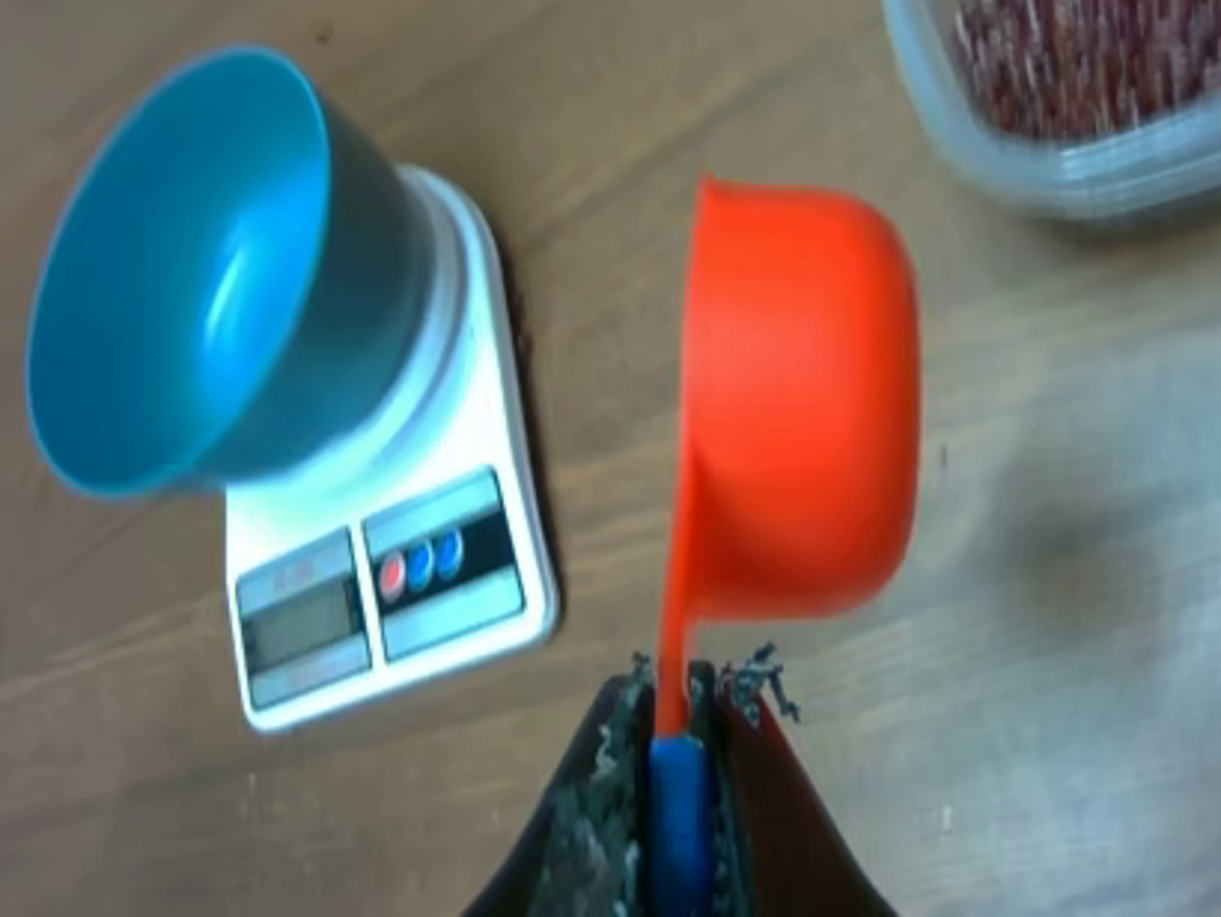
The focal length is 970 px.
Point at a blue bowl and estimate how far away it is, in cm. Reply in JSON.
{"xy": [227, 311], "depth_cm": 41.9}
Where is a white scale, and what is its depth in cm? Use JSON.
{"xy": [388, 546], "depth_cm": 36.4}
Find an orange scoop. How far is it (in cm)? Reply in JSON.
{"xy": [805, 317], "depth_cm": 9.2}
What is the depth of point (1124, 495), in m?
0.265
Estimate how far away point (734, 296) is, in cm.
9.2
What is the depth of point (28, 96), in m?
0.628
